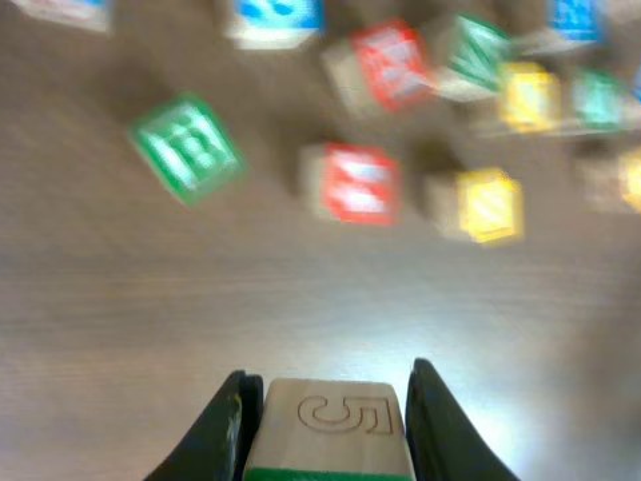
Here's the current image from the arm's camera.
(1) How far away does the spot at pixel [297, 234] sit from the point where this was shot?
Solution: I'd say 0.223 meters.
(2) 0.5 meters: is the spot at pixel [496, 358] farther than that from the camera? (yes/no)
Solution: No
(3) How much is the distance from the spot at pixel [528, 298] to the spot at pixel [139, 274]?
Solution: Close to 0.243 meters.
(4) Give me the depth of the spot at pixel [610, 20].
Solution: The depth is 0.289 meters.
